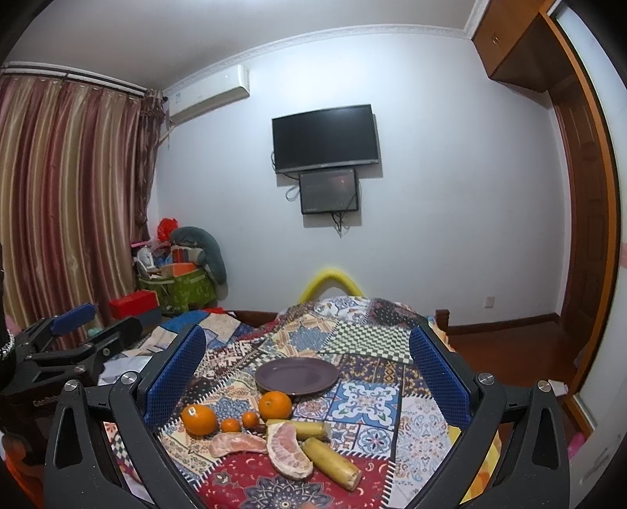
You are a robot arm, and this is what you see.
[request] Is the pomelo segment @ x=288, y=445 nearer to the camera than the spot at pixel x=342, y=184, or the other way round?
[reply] The pomelo segment @ x=288, y=445.
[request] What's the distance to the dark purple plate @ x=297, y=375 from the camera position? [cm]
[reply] 52.9 centimetres.
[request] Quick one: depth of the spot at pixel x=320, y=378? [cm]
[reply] 49.8 centimetres.
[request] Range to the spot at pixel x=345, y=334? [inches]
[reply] 28.9 inches.
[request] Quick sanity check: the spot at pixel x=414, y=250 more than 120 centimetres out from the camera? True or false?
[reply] True.
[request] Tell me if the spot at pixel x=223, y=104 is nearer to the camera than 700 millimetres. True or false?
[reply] False.
